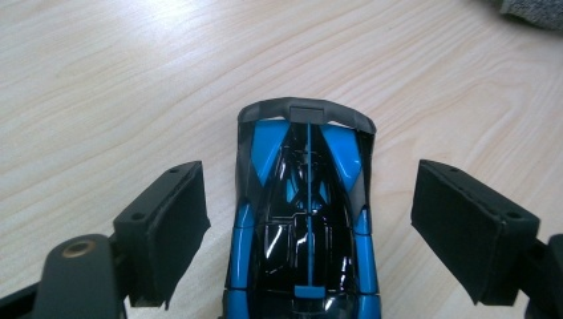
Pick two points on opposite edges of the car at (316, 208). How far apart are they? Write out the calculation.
True size ≈ 6.0 cm
Endpoints: (237, 208), (369, 208)
Apparent size = 369 - 237 = 132 px
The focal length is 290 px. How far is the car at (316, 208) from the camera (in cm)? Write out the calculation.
Distance = focal length * true size / apparent size = 290 * 6.0 / 132 = 13.2 cm
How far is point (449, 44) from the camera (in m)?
0.230
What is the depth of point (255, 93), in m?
0.186
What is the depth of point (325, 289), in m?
0.113
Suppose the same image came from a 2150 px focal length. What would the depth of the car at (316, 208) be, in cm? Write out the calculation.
Distance = focal length * true size / apparent size = 2150 * 6.0 / 132 = 97.7 cm
